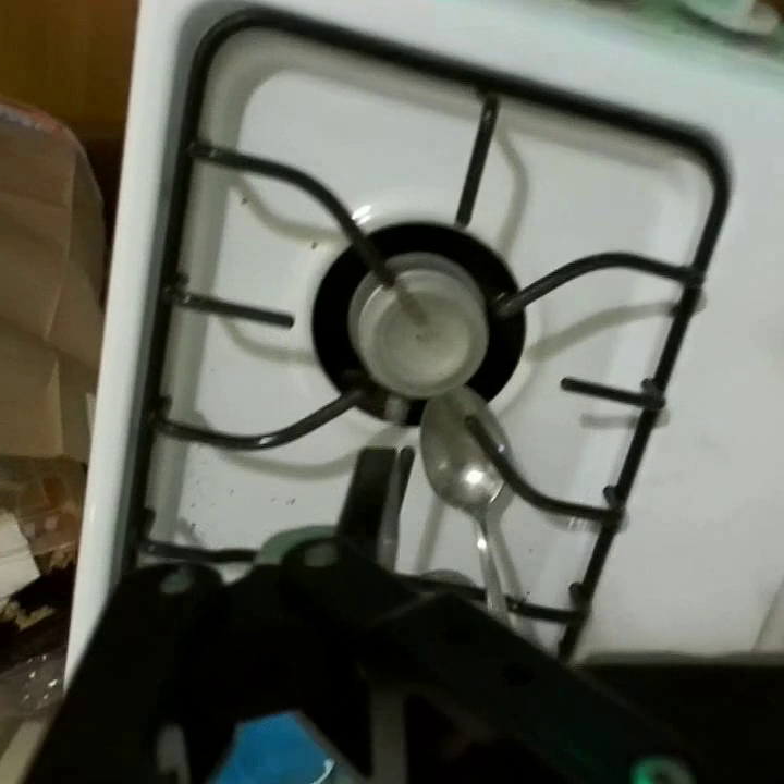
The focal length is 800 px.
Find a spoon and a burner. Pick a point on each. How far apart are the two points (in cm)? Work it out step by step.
Spoon: pixel (465, 480), depth ~ 37.6 cm
Burner: pixel (431, 252), depth ~ 36.3 cm
Gap in the image plane ~ 10.7 cm
Depth gap = 37.6 - 36.3 = 1.3 cm
Straight-line distance = sqrt(gap in the image plane**2 + depth gap**2) = sqrt(10.7**2 + 1.3**2) = 10.8 cm
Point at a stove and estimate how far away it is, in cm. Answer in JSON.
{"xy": [673, 188], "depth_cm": 35.9}
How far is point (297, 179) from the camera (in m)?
0.305
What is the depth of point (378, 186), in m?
0.350
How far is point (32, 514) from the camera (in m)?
0.587
